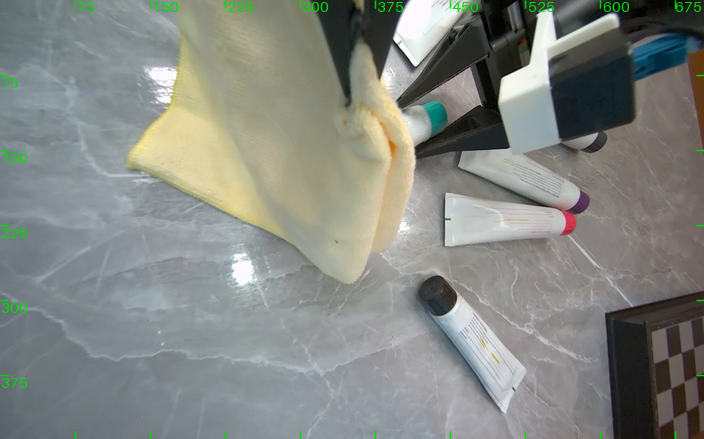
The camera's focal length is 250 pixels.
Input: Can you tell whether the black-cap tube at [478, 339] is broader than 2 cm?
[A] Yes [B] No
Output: A
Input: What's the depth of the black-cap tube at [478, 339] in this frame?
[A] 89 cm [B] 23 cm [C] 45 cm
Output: B
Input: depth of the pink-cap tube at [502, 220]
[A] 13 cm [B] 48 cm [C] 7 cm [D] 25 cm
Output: D
